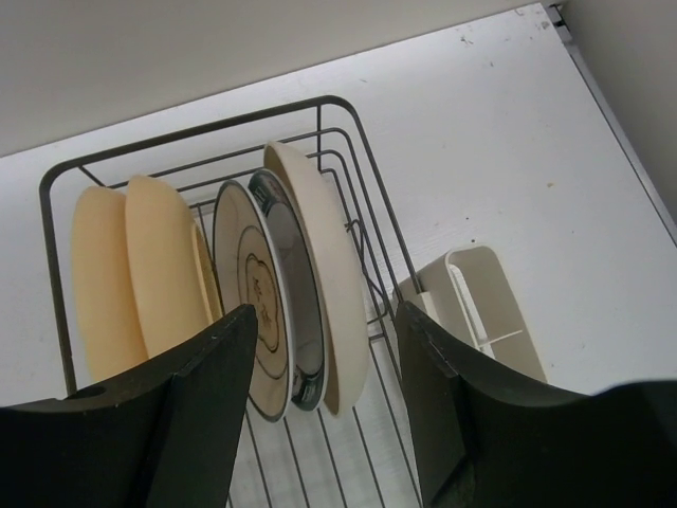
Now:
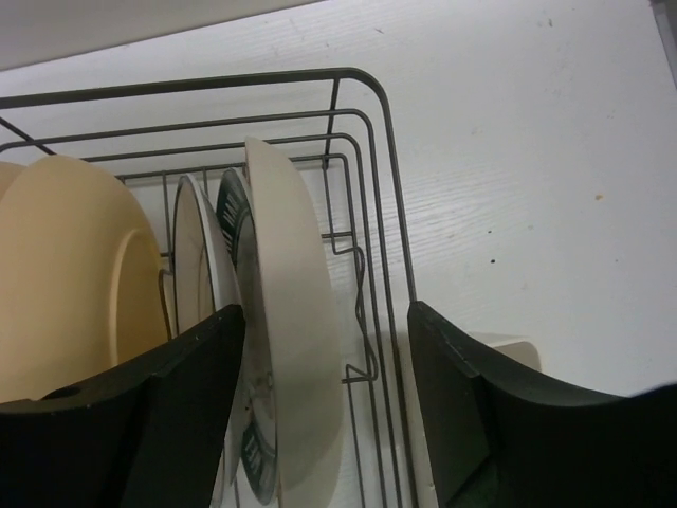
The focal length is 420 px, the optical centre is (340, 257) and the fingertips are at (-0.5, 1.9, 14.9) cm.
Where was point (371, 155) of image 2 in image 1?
[355, 164]
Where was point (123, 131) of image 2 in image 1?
[176, 168]
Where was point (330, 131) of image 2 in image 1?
[319, 149]
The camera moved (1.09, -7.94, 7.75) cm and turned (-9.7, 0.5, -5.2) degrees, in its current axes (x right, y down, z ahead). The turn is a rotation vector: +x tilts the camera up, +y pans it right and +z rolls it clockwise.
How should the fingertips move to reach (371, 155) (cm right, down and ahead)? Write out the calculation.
Same point in image 1: (355, 164)
Lens distortion: small
Corrected for the turn = (355, 164) rotated by (9.7, -0.5, 5.2) degrees = (364, 88)
Parallax in y = 88 − 155 = -67 px
Pixels from centre = 88 − 257 = -169 px
Depth = (focal length × move down − pixels from centre × move ahead) / parallax = (420 × (-7.94) − (-169) × 7.75) / (-67) = (-3334.8 − (-1309.75)) / (-67) = -2025.05 / (-67) = 30.2 cm
Right of the camera = (x − centre x) × depth / focal length = (371 − 340) × 30.2 / 420 = 2.2 cm
Down from the camera = (y − centre y) × depth / focal length = (155 − 257) × 30.2 / 420 = -7.3 cm
Offset = (right, down, depth) − fingertips = (2.2, -7.3, 30.2) − (-0.5, 1.9, 14.9) = (2.7, -9.2, 15.3) cm
Between the fingers? no
